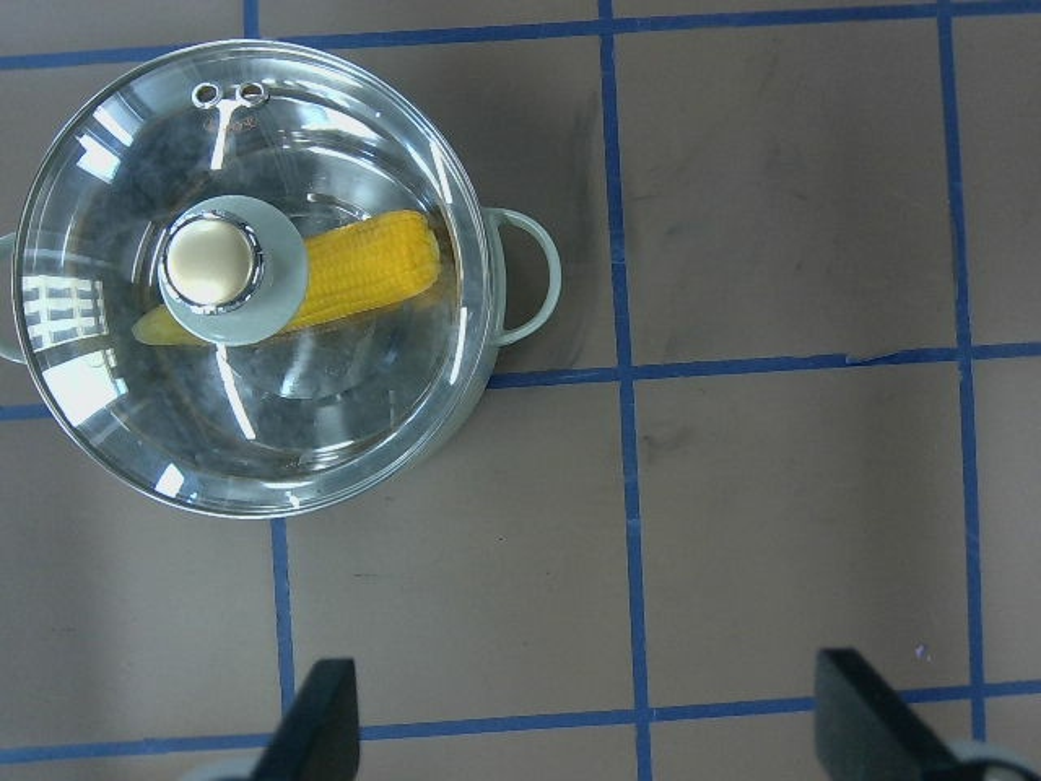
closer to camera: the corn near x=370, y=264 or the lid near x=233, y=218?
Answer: I'd say the lid.
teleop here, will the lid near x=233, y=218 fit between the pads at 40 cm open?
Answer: yes
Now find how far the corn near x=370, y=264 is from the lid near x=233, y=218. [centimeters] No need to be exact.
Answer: That's roughly 10 cm.
